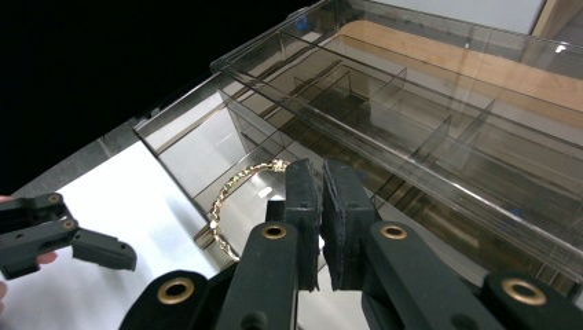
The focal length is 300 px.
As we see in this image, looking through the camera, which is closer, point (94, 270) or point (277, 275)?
point (277, 275)

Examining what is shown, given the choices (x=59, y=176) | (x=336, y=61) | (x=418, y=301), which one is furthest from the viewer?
(x=59, y=176)

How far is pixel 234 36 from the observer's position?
102.4 cm

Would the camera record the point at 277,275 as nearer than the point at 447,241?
Yes

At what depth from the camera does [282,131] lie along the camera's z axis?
0.18 meters

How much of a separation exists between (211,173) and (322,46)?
160mm

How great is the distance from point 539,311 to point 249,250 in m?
0.05

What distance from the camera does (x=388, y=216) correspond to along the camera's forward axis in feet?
0.48

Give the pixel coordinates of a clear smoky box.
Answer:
(413, 117)

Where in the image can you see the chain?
(219, 202)

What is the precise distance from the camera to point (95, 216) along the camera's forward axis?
287 mm

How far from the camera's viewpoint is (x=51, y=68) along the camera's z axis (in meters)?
0.77

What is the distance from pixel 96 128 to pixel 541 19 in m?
1.60

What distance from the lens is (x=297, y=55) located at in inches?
10.13

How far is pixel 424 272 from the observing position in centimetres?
5.8

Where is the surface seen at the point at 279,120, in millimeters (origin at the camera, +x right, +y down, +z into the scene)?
(-7, -28, 189)

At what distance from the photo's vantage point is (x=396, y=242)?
0.07 m

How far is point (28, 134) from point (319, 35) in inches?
36.56

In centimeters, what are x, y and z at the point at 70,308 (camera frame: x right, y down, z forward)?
(-17.1, 11.2, 23.0)
